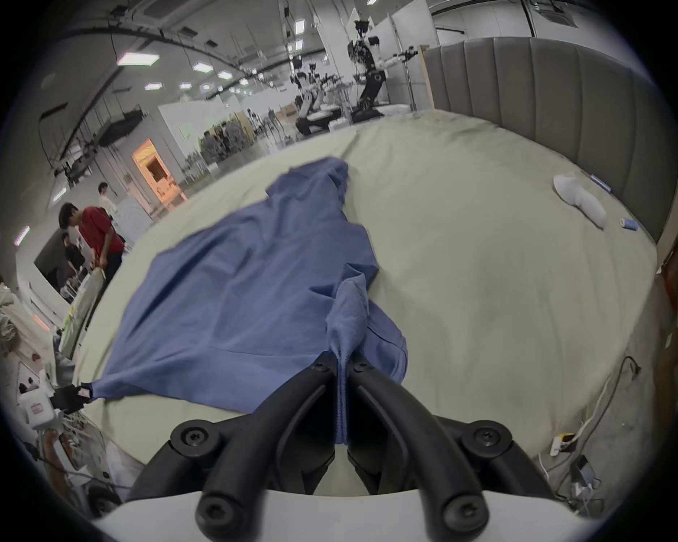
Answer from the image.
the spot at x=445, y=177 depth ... 307 mm.
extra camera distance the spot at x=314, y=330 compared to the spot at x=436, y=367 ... 44 mm.
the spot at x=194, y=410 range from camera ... 155 mm.
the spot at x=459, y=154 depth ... 355 mm.
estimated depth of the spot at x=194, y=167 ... 4699 mm.
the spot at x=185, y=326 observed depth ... 226 mm.
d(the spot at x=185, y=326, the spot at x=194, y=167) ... 6885 mm.
